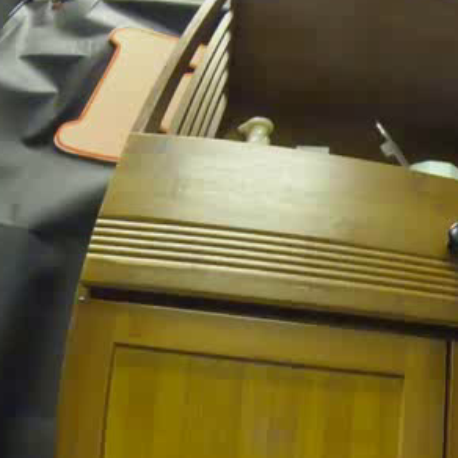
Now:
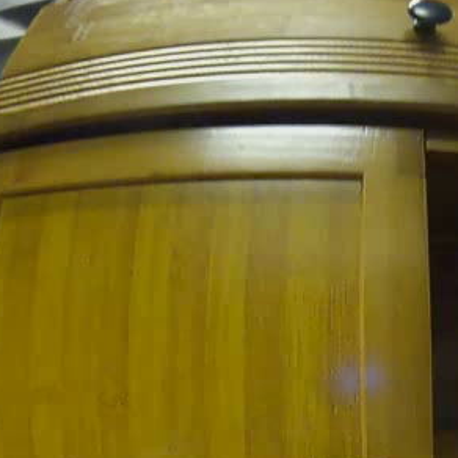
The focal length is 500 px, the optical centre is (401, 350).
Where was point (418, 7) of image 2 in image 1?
[454, 229]
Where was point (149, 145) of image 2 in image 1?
[247, 328]
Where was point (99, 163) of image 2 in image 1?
[208, 337]
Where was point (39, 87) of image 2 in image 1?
[143, 242]
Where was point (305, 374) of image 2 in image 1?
out of view
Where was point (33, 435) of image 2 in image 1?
out of view
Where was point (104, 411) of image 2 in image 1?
out of view
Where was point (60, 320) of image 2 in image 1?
out of view
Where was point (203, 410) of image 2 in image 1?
out of view
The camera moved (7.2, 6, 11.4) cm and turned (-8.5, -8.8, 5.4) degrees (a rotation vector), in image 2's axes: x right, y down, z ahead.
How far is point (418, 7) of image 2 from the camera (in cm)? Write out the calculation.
In image 1: (454, 229)
Lens distortion: too large to triangulate
Estimated depth ≈ 22.0 cm
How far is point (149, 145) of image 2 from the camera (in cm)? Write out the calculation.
In image 1: (247, 328)
Lens distortion: too large to triangulate
Estimated depth ≈ 20.4 cm
